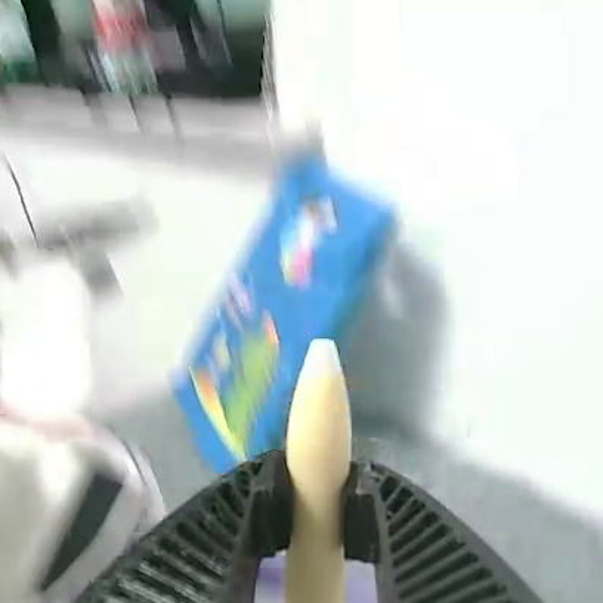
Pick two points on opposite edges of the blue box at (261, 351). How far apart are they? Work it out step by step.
True size ≈ 28.3 cm
Opposite edges: (207, 460), (346, 182)
Size in pixels = sqrt((346 - 207)^2 + (460 - 182)^2) = 311 px
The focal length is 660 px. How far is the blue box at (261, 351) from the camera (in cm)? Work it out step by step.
Distance = focal length * true size / size in pixels = 660 * 28.3 / 311 = 60.1 cm
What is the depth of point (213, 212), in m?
0.79
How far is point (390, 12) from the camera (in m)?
0.55
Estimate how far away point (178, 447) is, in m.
0.64
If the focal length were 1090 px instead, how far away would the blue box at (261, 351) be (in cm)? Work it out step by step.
Distance = focal length * true size / size in pixels = 1090 * 28.3 / 311 = 99.2 cm
